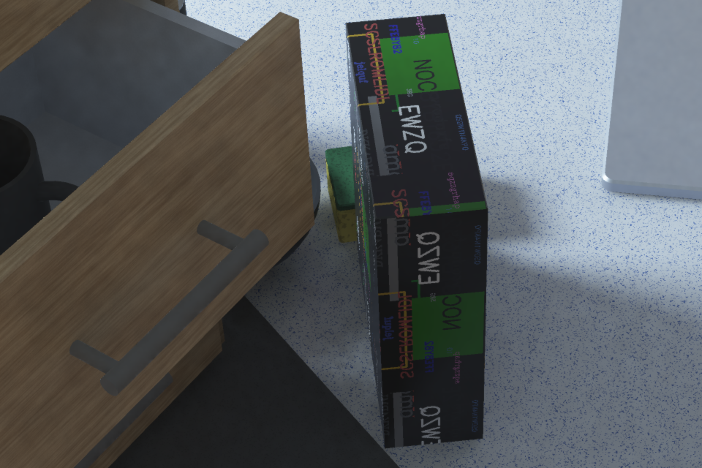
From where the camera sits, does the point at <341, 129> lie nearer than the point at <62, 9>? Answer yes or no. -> No.
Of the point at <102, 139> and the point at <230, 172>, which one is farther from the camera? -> point at <102, 139>
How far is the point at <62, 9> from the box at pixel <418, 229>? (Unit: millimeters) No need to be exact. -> 233
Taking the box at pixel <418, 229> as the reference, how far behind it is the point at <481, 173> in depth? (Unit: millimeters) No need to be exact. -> 312
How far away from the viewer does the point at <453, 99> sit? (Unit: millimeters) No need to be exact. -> 1009
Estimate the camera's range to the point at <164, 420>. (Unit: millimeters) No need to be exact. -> 1106
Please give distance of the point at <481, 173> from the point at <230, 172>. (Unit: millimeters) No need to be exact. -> 415
